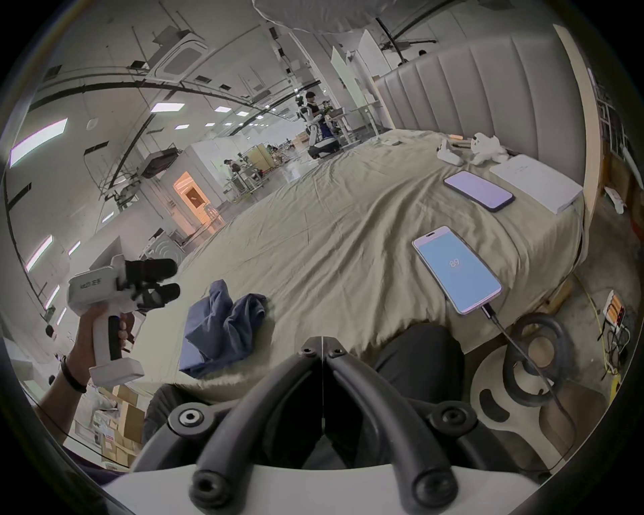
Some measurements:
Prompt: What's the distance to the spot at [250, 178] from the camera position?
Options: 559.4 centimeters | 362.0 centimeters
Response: 559.4 centimeters

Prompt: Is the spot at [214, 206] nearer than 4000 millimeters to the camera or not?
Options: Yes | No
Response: No

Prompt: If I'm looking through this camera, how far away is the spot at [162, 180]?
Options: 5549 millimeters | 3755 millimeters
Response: 5549 millimeters

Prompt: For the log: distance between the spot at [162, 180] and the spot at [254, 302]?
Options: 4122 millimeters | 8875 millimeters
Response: 8875 millimeters

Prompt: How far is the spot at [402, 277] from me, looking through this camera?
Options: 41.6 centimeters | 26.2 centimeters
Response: 26.2 centimeters

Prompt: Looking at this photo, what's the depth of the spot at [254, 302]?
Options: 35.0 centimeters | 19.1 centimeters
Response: 35.0 centimeters

